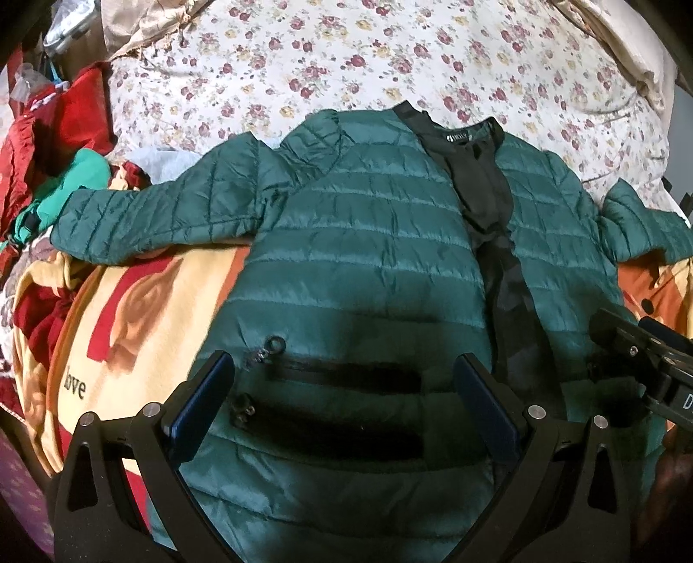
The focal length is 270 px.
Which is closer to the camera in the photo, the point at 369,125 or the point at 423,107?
the point at 369,125

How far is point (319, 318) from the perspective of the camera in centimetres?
18.3

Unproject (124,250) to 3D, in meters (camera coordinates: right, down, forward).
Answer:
(-0.262, -0.040, 0.241)

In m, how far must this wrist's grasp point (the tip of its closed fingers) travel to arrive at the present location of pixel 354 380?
0.03

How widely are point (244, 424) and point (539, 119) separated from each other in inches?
23.64

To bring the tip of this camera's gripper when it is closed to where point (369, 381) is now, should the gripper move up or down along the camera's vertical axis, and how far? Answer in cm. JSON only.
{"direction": "down", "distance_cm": 2.4}

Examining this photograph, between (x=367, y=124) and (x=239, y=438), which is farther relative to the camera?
(x=367, y=124)

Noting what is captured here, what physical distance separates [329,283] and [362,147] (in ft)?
0.69

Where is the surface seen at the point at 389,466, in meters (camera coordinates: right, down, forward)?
(0.025, 0.097, 0.118)

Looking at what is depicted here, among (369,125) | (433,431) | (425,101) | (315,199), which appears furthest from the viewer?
(425,101)

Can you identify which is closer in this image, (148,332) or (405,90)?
(148,332)

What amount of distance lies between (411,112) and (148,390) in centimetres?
43.4

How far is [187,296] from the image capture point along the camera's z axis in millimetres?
218

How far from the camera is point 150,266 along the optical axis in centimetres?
27.0

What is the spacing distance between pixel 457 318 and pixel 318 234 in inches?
5.43

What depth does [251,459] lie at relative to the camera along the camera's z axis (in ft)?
0.40

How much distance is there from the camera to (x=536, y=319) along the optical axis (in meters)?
0.17

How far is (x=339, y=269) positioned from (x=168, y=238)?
180 millimetres

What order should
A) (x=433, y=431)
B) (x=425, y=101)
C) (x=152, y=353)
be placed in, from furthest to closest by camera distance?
1. (x=425, y=101)
2. (x=152, y=353)
3. (x=433, y=431)

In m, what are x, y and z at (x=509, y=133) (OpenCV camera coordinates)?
(0.280, -0.255, 0.334)

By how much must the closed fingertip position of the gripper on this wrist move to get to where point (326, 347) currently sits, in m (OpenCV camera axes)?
(-0.010, 0.006, 0.038)

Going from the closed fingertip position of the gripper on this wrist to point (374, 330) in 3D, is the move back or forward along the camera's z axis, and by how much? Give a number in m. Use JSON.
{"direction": "forward", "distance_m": 0.046}

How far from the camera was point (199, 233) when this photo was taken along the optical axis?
0.766ft

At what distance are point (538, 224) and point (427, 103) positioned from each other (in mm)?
251

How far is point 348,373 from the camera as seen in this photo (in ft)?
0.52

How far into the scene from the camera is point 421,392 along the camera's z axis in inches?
5.78

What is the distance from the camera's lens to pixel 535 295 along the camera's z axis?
190 mm
